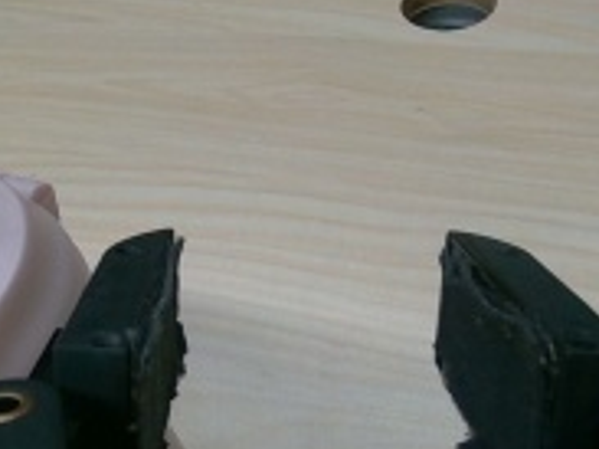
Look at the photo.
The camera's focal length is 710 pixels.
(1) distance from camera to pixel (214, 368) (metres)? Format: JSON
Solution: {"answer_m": 0.264}
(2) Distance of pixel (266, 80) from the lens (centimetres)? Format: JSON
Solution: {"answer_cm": 37.1}
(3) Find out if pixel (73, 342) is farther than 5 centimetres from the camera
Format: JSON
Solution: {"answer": true}
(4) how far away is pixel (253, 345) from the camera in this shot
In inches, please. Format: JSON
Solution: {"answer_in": 10.6}
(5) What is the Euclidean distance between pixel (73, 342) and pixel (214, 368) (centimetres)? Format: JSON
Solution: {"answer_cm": 19.6}
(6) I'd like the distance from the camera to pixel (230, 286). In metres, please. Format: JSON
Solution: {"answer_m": 0.287}
